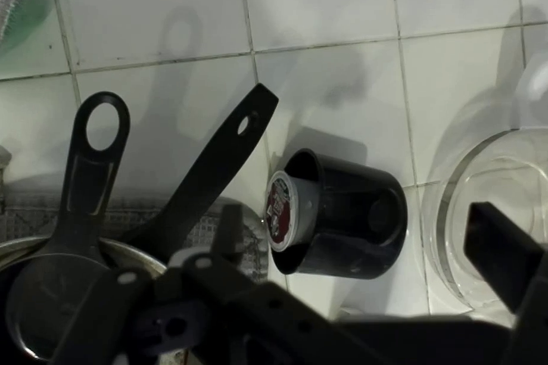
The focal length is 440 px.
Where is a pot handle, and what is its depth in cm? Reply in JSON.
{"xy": [208, 169], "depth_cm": 23.0}
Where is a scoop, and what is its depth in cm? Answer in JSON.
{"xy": [89, 190], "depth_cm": 20.0}
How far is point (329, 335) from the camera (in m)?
0.08
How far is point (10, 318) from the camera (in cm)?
24.4
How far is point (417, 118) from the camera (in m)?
0.33
